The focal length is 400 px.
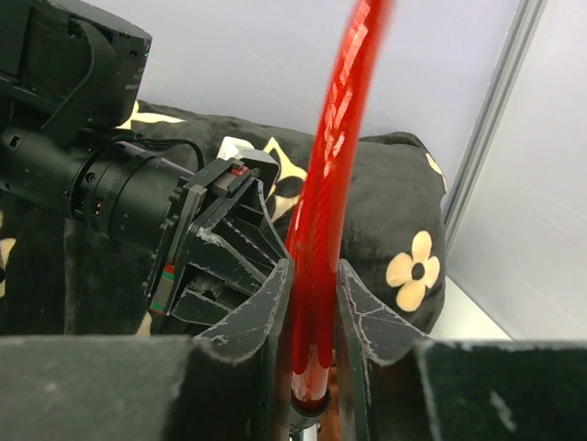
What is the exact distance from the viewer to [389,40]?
24.86 inches

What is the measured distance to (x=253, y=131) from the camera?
53.0 centimetres

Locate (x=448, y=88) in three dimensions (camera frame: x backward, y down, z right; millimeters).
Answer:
(-701, -239, 281)

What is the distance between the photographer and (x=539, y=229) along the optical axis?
25.48 inches

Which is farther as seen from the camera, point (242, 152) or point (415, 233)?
point (415, 233)

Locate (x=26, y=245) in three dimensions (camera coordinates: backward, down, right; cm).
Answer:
(-43.3, 2.7, -28.1)

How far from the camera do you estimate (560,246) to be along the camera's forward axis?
612mm

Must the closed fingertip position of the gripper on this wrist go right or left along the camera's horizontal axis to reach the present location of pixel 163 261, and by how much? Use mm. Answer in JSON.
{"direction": "left", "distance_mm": 76}

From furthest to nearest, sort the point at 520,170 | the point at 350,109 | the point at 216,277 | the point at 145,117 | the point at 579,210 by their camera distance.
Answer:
the point at 520,170 > the point at 579,210 > the point at 145,117 > the point at 216,277 > the point at 350,109

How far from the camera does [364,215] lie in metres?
0.51

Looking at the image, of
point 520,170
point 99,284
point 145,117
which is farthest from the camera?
point 520,170

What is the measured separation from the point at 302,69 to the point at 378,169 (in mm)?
204

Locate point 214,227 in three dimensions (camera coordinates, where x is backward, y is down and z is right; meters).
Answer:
(-0.209, 0.004, -0.041)

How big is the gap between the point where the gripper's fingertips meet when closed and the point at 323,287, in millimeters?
31

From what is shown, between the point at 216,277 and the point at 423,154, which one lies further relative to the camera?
the point at 423,154

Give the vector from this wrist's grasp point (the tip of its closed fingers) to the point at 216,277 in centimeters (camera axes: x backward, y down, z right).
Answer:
(-6.8, 1.3, -4.9)

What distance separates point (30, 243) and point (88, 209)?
0.26 metres

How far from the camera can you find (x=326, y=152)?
109 mm

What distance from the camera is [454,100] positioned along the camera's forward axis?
71.6 cm

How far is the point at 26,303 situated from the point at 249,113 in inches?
15.15

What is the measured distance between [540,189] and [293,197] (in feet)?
1.49

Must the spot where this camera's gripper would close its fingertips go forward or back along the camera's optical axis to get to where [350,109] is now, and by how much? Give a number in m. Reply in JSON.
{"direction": "back", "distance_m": 0.044}

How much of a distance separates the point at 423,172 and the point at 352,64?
53.9 cm

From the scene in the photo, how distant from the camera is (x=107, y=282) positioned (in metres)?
0.41

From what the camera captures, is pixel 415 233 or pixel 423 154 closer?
pixel 415 233

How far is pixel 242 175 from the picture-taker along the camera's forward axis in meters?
0.27

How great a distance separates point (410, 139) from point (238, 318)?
67.1cm
